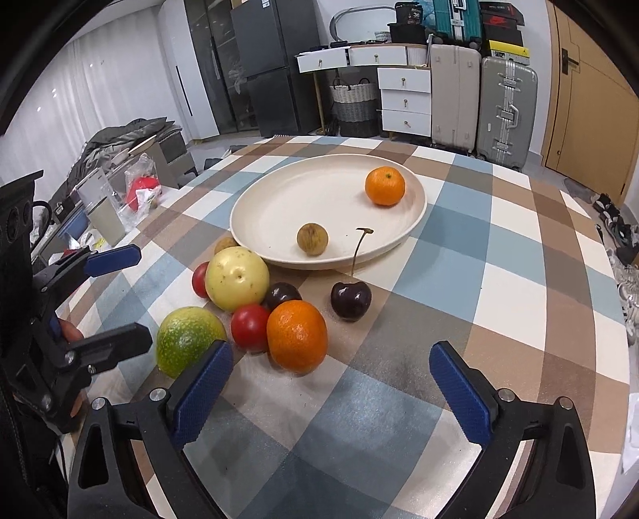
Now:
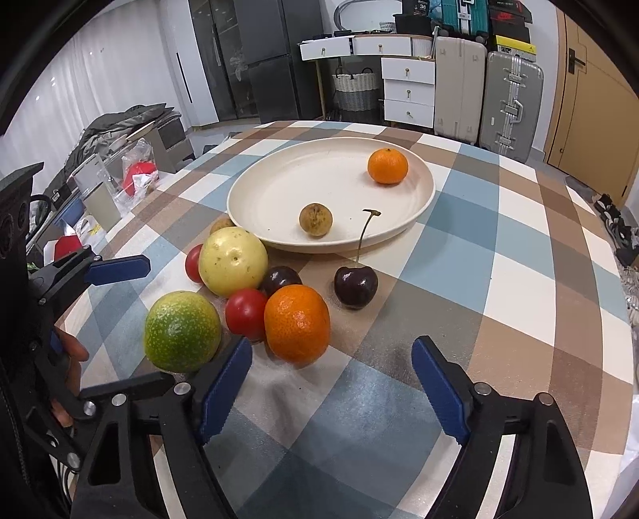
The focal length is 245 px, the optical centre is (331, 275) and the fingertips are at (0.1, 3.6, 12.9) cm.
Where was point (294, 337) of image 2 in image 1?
[293, 348]
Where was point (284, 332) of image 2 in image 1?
[284, 343]
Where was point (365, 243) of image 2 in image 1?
[359, 259]
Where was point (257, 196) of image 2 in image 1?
[259, 214]
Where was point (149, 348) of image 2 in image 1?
[161, 359]
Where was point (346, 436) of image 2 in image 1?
[343, 438]
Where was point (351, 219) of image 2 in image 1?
[347, 236]
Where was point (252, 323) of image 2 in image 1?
[255, 336]
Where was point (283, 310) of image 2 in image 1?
[283, 324]
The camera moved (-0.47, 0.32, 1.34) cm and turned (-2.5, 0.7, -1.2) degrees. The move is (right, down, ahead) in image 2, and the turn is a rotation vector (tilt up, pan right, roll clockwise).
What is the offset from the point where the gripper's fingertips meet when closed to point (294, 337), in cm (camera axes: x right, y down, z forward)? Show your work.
In image 1: (293, 348)
Lens distortion: small
Corrected for the turn = (293, 348) rotated by (2.5, -0.7, 1.2) degrees = (289, 336)
Parallax in x = 289 - 294 = -5 px, too small to triangulate
Estimated depth ≈ 12.6 cm
Right of the camera = (x - centre x) × depth / focal length = (294 - 331) × 12.6 / 245 = -1.9 cm
Down from the camera = (y - centre y) × depth / focal length = (337 - 275) × 12.6 / 245 = 3.2 cm
Offset = (right, down, depth) - fingertips = (-1.9, 3.2, 12.6) - (0.1, 3.6, 12.9) = (-2.0, -0.4, -0.3) cm
Between the fingers? maybe
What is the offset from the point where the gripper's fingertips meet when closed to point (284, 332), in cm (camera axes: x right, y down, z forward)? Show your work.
In image 1: (284, 343)
Lens distortion: small
Corrected for the turn = (284, 343) rotated by (2.5, -0.7, 1.2) degrees = (280, 331)
Parallax in x = 280 - 284 = -4 px, too small to triangulate
Estimated depth ≈ 12.7 cm
Right of the camera = (x - centre x) × depth / focal length = (284 - 331) × 12.7 / 245 = -2.4 cm
Down from the camera = (y - centre y) × depth / focal length = (332 - 275) × 12.7 / 245 = 3.0 cm
Offset = (right, down, depth) - fingertips = (-2.4, 3.0, 12.7) - (0.1, 3.6, 12.9) = (-2.5, -0.6, -0.2) cm
Between the fingers? maybe
